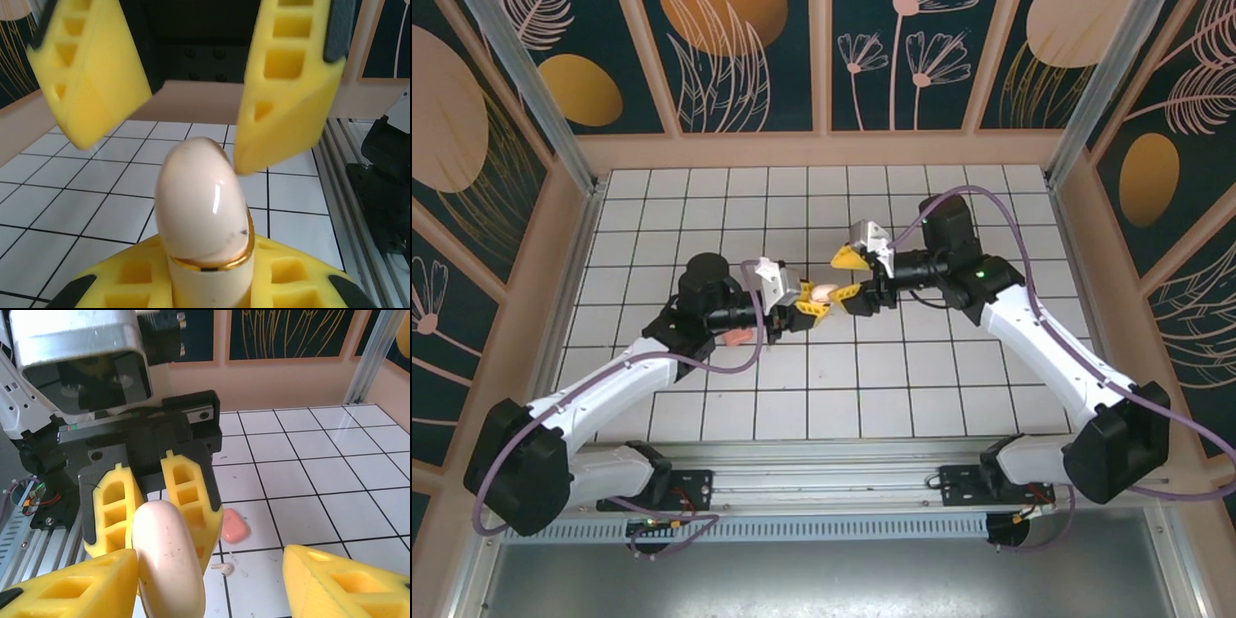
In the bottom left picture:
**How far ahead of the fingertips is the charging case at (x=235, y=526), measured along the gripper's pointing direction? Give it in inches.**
10.3

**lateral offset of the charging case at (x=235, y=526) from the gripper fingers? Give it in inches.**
right: 1.8

